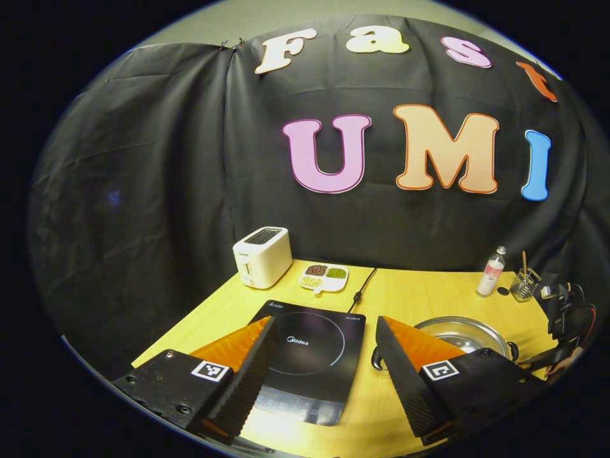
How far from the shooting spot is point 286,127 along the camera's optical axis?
60.7 cm

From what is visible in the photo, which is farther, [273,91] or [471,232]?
[273,91]

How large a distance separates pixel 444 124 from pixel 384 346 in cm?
61.9

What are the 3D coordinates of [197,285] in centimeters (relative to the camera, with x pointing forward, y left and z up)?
(77.0, 47.9, -27.3)

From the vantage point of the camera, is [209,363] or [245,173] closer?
[209,363]

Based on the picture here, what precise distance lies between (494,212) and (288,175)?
2.357 feet

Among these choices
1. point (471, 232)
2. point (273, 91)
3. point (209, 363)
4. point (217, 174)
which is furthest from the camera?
point (217, 174)

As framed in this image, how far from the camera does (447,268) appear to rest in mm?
582

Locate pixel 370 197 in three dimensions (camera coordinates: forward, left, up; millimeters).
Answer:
(594, -199, 111)

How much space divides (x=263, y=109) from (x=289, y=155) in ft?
0.801

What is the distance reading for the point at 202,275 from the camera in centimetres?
79.1

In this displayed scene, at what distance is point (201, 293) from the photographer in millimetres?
788

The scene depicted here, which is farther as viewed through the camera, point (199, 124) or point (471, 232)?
point (199, 124)

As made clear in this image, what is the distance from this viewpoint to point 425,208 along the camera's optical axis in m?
0.536

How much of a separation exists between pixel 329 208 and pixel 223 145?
0.529 metres

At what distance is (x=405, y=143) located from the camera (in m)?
0.481

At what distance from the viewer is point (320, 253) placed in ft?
2.447

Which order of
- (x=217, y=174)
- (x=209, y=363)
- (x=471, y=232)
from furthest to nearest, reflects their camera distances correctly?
1. (x=217, y=174)
2. (x=471, y=232)
3. (x=209, y=363)

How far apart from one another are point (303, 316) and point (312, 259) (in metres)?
0.349

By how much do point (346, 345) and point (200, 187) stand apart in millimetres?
769

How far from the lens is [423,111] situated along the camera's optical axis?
40.9cm

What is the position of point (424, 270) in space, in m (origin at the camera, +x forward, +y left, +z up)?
(0.620, -0.425, -0.167)

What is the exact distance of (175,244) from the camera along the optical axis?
665 millimetres
